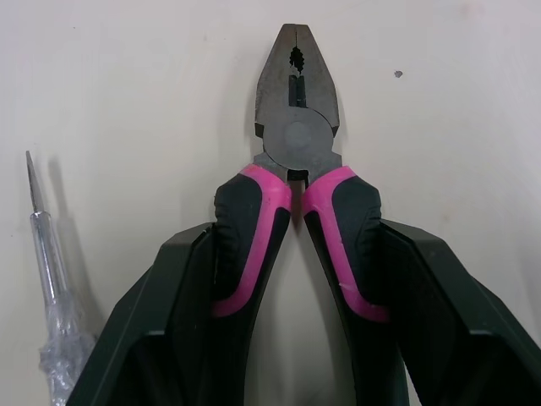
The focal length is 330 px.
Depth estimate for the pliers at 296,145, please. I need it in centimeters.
10.2 centimeters
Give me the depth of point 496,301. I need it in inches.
2.4 inches
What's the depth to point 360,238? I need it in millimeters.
87 millimeters
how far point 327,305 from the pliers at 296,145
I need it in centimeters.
5.0 centimeters
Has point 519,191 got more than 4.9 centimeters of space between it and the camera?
yes
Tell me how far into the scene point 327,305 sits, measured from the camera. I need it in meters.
0.099 meters
